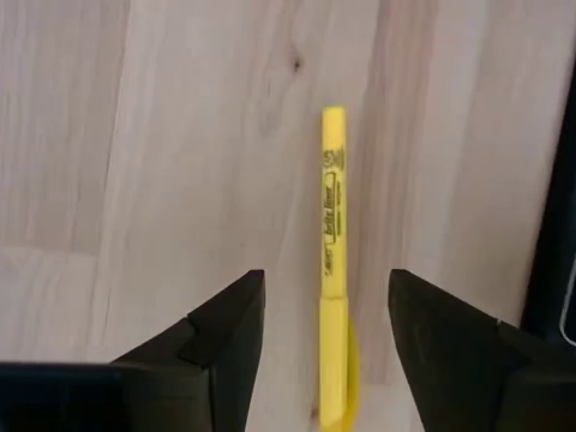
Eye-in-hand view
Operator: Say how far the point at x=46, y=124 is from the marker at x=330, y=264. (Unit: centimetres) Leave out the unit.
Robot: 12.3
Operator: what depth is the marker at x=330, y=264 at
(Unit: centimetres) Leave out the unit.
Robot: 15.5
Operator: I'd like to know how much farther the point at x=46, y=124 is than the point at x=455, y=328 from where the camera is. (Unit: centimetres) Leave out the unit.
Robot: 7.5
